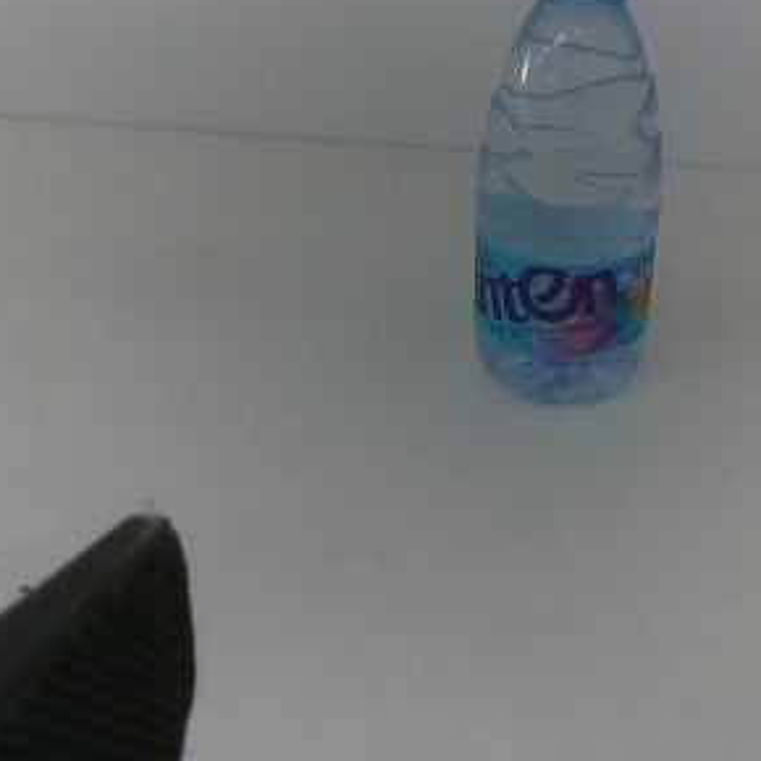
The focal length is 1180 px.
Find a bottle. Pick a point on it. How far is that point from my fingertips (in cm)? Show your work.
Where the fingertips would meet: pixel (546, 614), depth ≈ 11.9 cm
Bottle: pixel (570, 153), depth ≈ 39.1 cm
Ahead = object depth − fingertip depth = 39.1 − 11.9 = 27.2 cm
Right of the fingertips ≈ 2.5 cm
Down from the fingertips ≈ -7.9 cm
Straight-line distance = √(ahead² + right² + down²) = √(27.2² + 2.5² + (-7.9)²) = 28.4 cm
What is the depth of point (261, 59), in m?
0.62
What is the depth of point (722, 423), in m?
0.43
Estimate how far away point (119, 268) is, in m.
0.51
